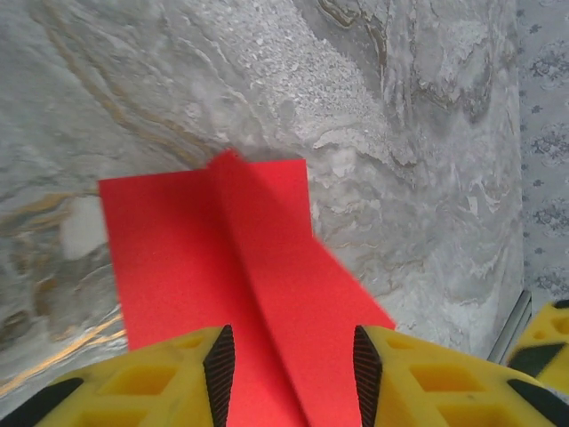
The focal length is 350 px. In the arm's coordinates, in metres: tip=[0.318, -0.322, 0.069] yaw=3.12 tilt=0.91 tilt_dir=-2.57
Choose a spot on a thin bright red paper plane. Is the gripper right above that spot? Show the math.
Thin bright red paper plane: at (214, 246)
Where the gripper would land: (189, 309)
Gap right in the image ≈ 0.011 m
Gap up in the image ≈ 0.022 m
Image right, in the arm's axes = (cos(yaw), sin(yaw)) = (cos(3.12), sin(3.12)) = (-1.000, 0.022)
Image up, in the arm's axes = (-sin(yaw), cos(yaw)) = (-0.022, -1.000)
Move = gap right × image right + gap up × image up = 0.011 × (-1.000, 0.022) + 0.022 × (-0.022, -1.000) = (-0.011, -0.022) m
Target = tip + move = (0.318, -0.322) + (-0.011, -0.022) = (0.307, -0.344) m
Length of the move = √((-0.011)² + (-0.022)²) = 0.025 m
Lined up (within 0.02 m)? 0.025 ≥ 0.02, so no
